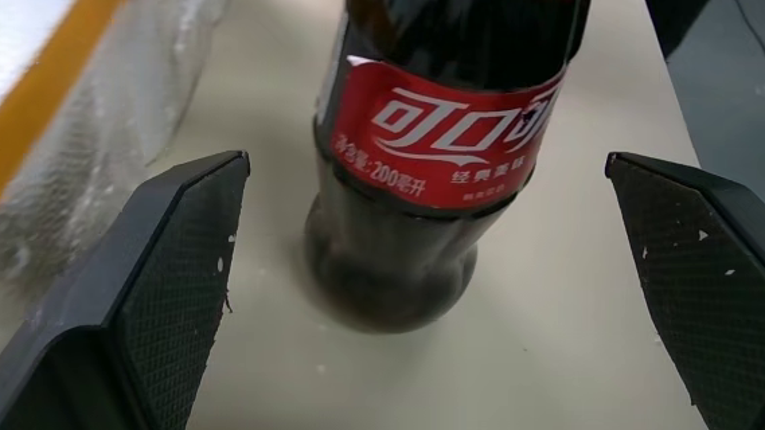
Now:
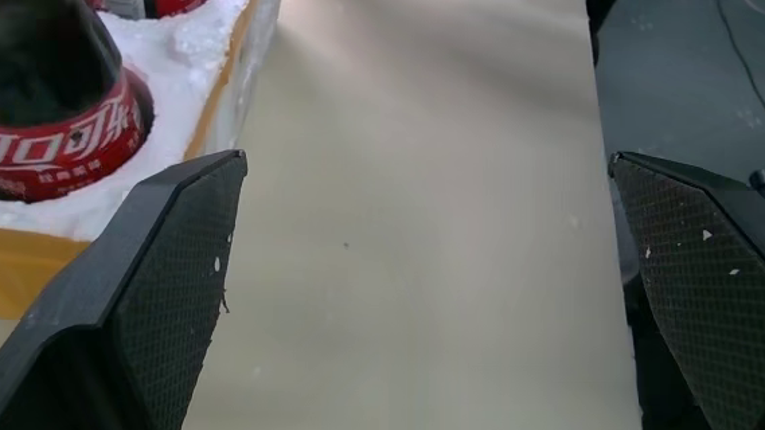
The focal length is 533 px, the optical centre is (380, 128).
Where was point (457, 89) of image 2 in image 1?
hidden
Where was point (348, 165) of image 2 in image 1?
hidden
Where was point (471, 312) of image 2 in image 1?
[536, 341]
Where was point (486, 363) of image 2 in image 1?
[568, 421]
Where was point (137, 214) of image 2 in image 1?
on the gripper
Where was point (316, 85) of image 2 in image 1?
[297, 38]
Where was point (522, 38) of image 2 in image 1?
out of view
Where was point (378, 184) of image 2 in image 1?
hidden
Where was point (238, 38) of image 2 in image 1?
out of view
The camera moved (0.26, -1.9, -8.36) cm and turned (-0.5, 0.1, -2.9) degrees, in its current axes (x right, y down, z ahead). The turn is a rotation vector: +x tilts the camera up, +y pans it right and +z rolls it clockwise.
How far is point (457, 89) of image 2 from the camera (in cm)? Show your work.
Match in image 1: hidden, so can't triangulate
Depth ≈ 35.3 cm
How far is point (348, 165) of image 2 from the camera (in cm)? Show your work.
Match in image 1: hidden, so can't triangulate
Depth ≈ 29.3 cm
